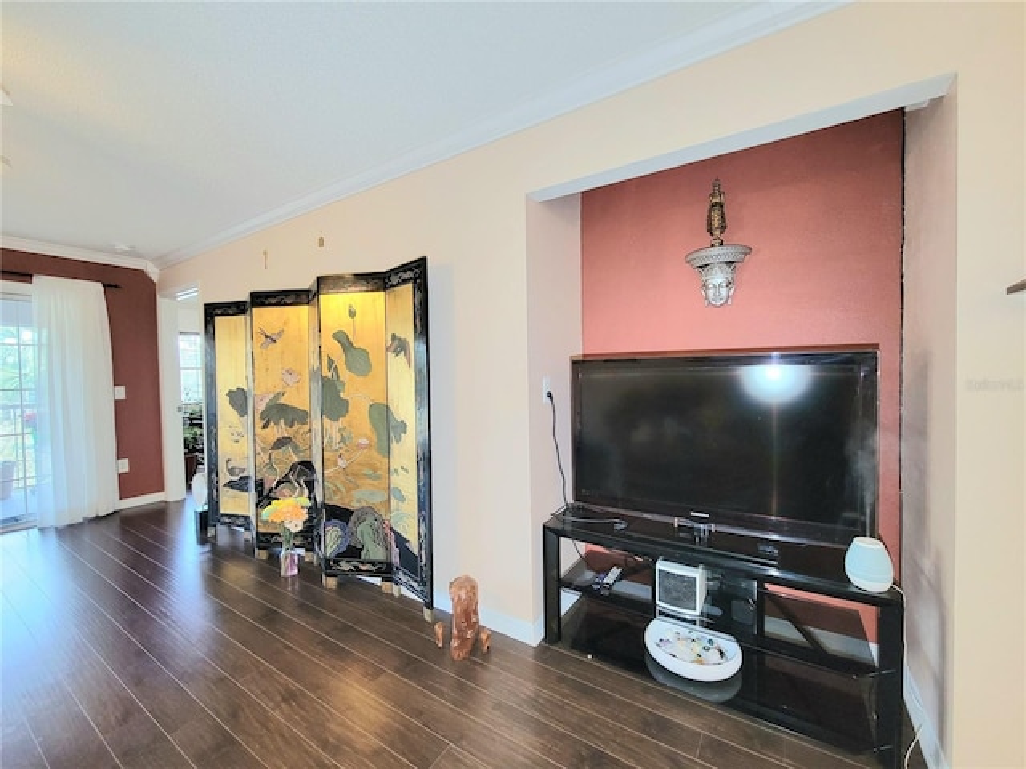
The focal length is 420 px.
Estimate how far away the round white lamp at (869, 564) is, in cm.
142.2
